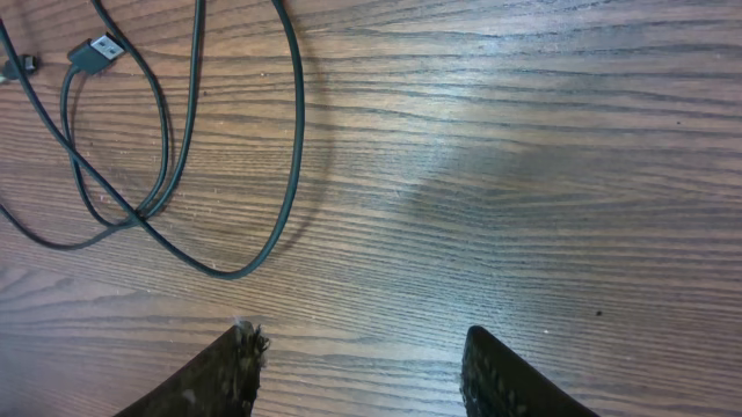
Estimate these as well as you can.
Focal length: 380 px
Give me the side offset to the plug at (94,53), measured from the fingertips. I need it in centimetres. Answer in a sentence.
The off-center distance of the plug at (94,53) from the gripper centerline is 15.9 centimeters to the left.
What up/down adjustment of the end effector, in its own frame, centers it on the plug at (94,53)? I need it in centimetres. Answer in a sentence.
The up/down offset of the plug at (94,53) from the tool axis, in the gripper's own frame, is 6.2 centimeters up.
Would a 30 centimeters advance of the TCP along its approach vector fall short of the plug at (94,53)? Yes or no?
No.
